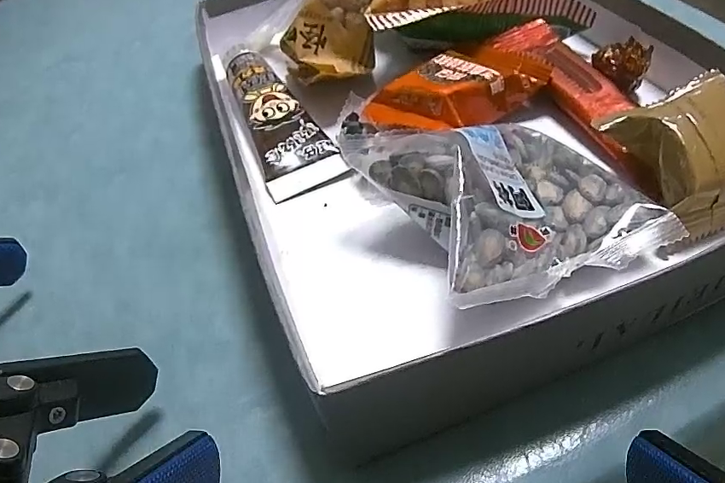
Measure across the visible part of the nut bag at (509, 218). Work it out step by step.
Real size ≈ 8.4 cm
Edge pixels: (402, 208), (684, 235)
Size in the image = √((684 − 402)² + (235 − 208)²) = 283 px
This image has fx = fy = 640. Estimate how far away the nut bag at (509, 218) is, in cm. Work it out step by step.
Distance from the camera = focal length × real size ÷ size in the image = 640 × 8.4 ÷ 283 = 19.0 cm
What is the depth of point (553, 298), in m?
0.169
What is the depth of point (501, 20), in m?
0.265
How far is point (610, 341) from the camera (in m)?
0.158
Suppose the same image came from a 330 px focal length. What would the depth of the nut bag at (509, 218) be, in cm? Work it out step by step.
Distance from the camera = focal length × real size ÷ size in the image = 330 × 8.4 ÷ 283 = 9.8 cm
